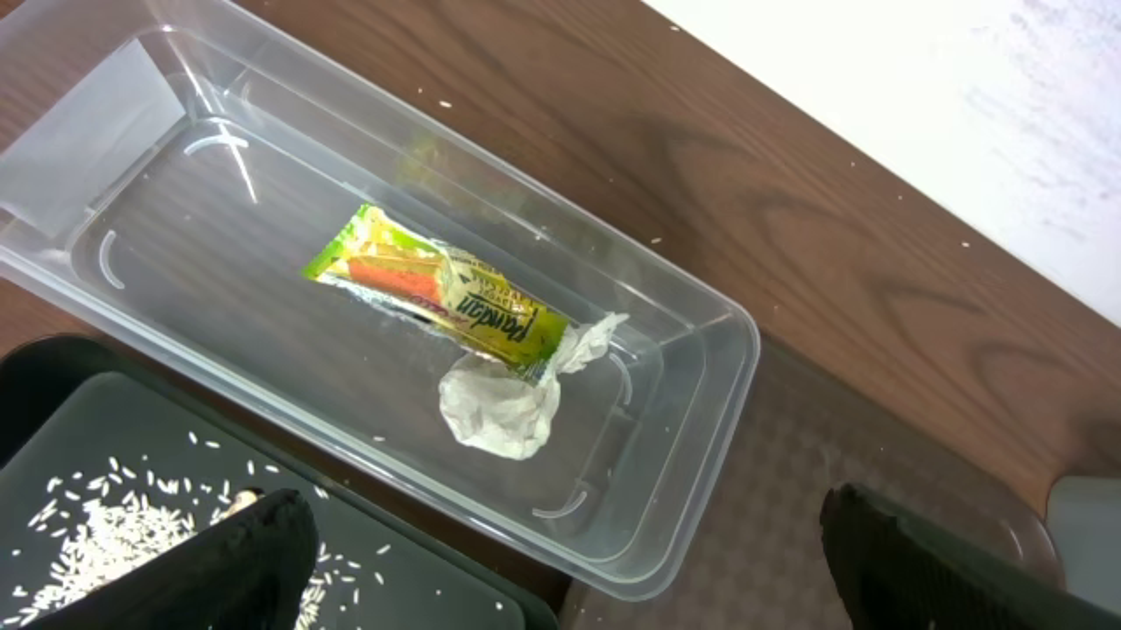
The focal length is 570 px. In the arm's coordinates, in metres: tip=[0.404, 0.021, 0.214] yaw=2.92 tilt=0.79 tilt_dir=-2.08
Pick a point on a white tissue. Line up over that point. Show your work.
White tissue: at (500, 410)
Where the gripper would land: (447, 497)
Offset right in the image ≈ 0.023 m
Offset up in the image ≈ 0.042 m
Image right, in the arm's axes = (cos(yaw), sin(yaw)) = (cos(2.92), sin(2.92)) = (-0.976, 0.220)
Image up, in the arm's axes = (-sin(yaw), cos(yaw)) = (-0.220, -0.976)
Move = offset right * image right + offset up * image up = 0.023 * (-0.976, 0.220) + 0.042 * (-0.220, -0.976) = (-0.032, -0.036) m
Target = tip + move = (0.404, 0.021) + (-0.032, -0.036) = (0.372, -0.015) m
Length of the move = sqrt((-0.032)^2 + (-0.036)^2) = 0.048 m
Already lined up (within 0.02 m)? 0.048 >= 0.02, so no
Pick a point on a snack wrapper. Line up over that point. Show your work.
Snack wrapper: at (403, 270)
Where the gripper would land: (447, 497)
Offset right in the image ≈ -0.030 m
Offset up in the image ≈ 0.114 m
Image right, in the arm's axes = (cos(yaw), sin(yaw)) = (cos(2.92), sin(2.92)) = (-0.976, 0.220)
Image up, in the arm's axes = (-sin(yaw), cos(yaw)) = (-0.220, -0.976)
Move = offset right * image right + offset up * image up = -0.030 * (-0.976, 0.220) + 0.114 * (-0.220, -0.976) = (0.004, -0.118) m
Target = tip + move = (0.404, 0.021) + (0.004, -0.118) = (0.408, -0.097) m
Length of the move = sqrt(0.004^2 + (-0.118)^2) = 0.118 m
Already lined up (within 0.02 m)? 0.118 >= 0.02, so no
